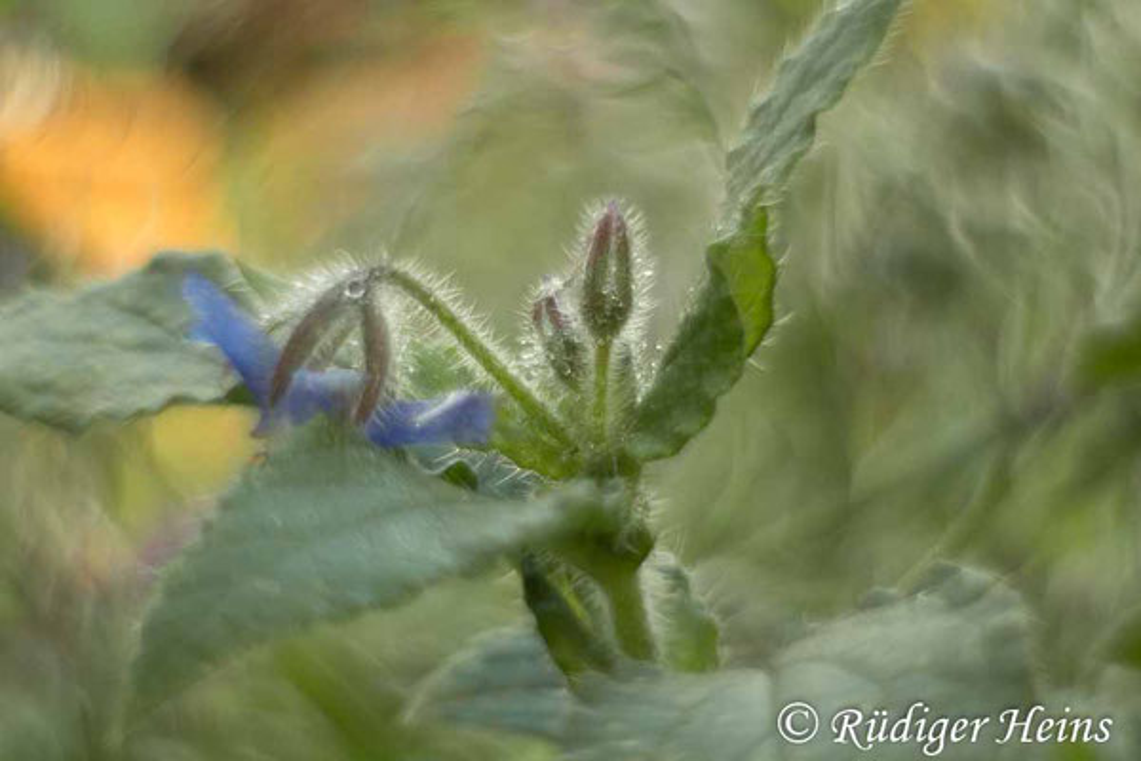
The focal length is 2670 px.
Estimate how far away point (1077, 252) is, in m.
0.291
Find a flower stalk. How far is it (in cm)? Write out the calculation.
Pixel: (478, 351)
Edges: (386, 265), (573, 444)
Span in the image = √((573 − 386)² + (444 − 265)²) = 259 px
True span ≈ 2.0 cm
Depth = focal length × true span / span in the image = 2670 × 2.0 / 259 = 20.6 cm
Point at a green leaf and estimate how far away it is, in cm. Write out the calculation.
Pixel: (329, 548)
Edges: (147, 617), (592, 487)
Span in the image = √((592 − 147)² + (617 − 487)²) = 464 px
True span ≈ 2.9 cm
Depth = focal length × true span / span in the image = 2670 × 2.9 / 464 = 16.7 cm
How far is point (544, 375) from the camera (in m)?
0.210
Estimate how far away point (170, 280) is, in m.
0.220
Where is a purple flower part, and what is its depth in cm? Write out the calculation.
Pixel: (328, 385)
Edges: (194, 328), (483, 442)
Span in the image = √((483 − 194)² + (442 − 328)²) = 311 px
True span ≈ 2.3 cm
Depth = focal length × true span / span in the image = 2670 × 2.3 / 311 = 19.7 cm
